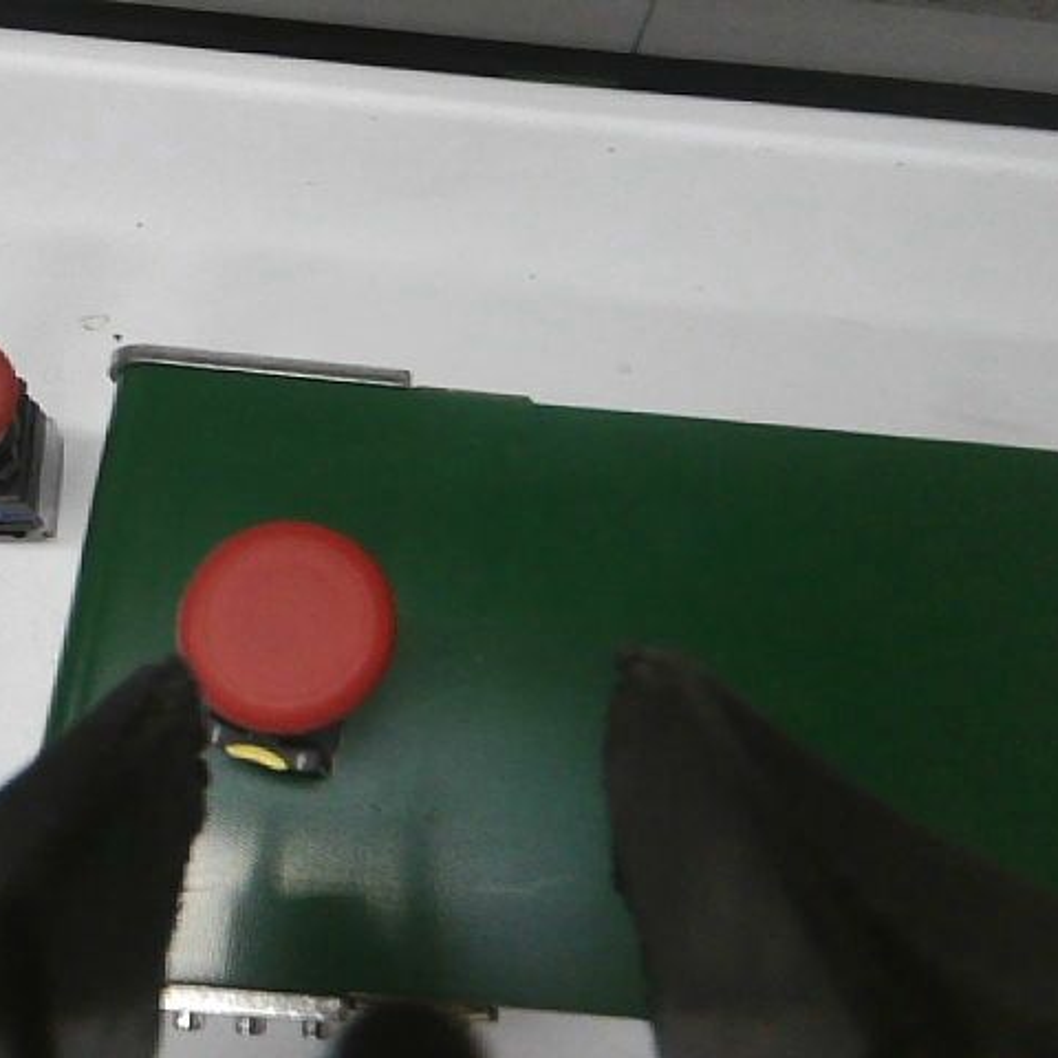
<question>I'm about to grab the red button near <289, 607>. How wide is it?</question>
<answer>4.1 cm</answer>
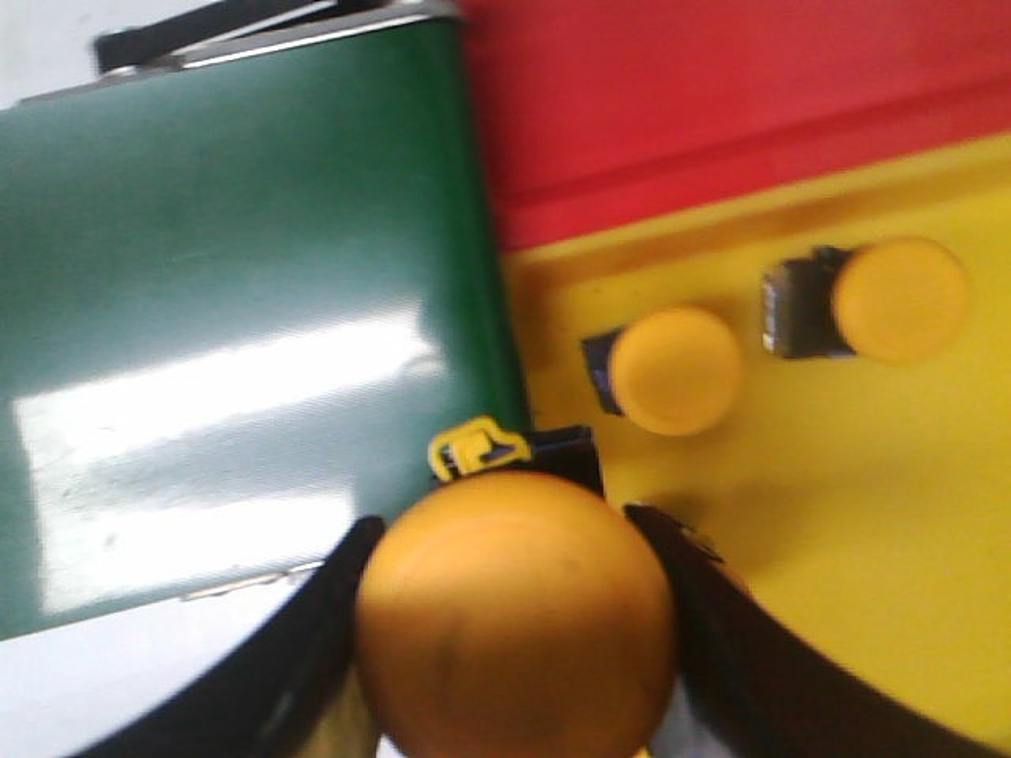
<question>I'm about to grab the yellow button near <675, 362>. How wide is it?</question>
<answer>3.8 cm</answer>
